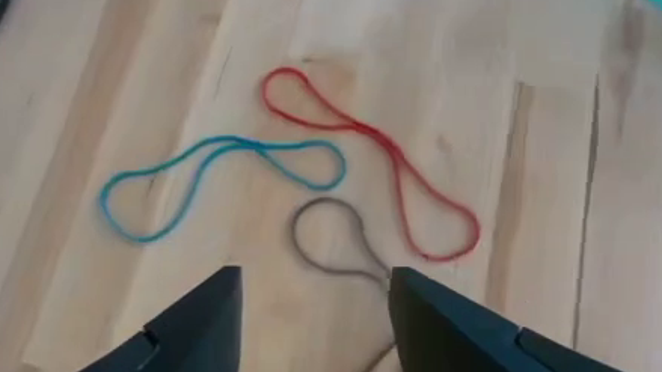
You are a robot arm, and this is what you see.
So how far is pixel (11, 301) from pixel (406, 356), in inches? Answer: 9.2 in.
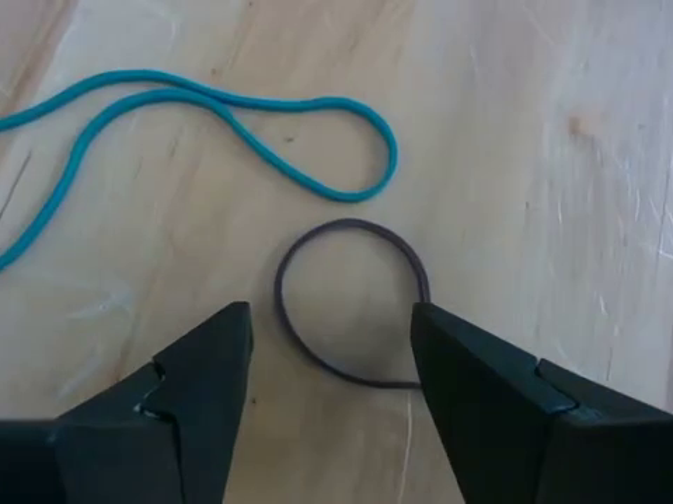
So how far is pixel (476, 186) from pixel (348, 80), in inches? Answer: 1.8 in.
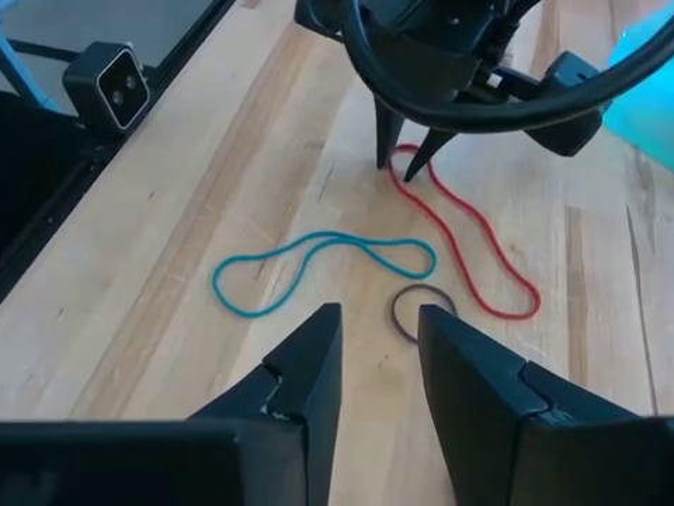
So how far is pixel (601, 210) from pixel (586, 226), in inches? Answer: 0.9 in.
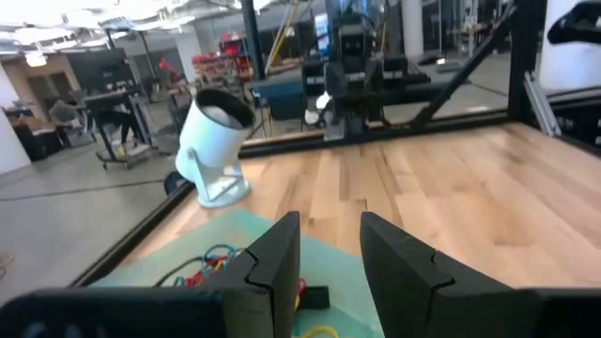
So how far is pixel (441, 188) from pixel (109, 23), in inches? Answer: 188.8 in.
